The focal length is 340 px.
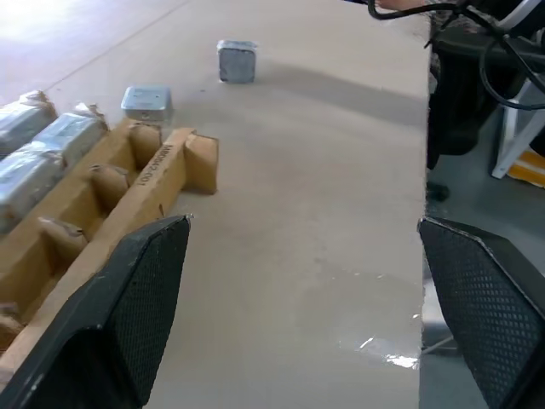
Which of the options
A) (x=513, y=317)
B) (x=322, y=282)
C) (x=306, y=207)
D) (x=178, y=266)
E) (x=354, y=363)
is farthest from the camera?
(x=306, y=207)

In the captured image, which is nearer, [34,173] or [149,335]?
[149,335]

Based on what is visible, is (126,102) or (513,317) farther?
(126,102)

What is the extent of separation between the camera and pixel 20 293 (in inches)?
6.72

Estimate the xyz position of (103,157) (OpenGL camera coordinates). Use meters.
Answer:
(-0.115, 0.034, -0.227)

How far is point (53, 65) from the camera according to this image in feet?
1.192

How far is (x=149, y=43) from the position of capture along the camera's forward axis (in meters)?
0.415

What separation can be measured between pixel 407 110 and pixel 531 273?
0.341 m

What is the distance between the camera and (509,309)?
0.063 metres

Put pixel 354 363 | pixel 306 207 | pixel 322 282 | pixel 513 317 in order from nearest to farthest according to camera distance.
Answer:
pixel 513 317 → pixel 354 363 → pixel 322 282 → pixel 306 207

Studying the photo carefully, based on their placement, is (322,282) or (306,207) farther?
(306,207)

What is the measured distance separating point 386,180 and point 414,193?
0.026m

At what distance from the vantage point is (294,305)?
0.205 metres

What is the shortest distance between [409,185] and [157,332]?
26.1 centimetres

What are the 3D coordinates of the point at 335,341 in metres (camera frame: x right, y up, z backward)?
(0.036, -0.077, -0.192)

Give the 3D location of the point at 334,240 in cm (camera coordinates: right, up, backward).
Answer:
(4.4, -2.4, -24.0)

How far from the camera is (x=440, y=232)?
89 mm

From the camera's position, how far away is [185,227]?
98 millimetres

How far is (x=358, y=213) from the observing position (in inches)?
10.26

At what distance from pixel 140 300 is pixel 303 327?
0.477 ft

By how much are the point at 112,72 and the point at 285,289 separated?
0.313 meters

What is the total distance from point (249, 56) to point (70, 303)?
13.57 inches

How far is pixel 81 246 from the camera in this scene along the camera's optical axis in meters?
0.177
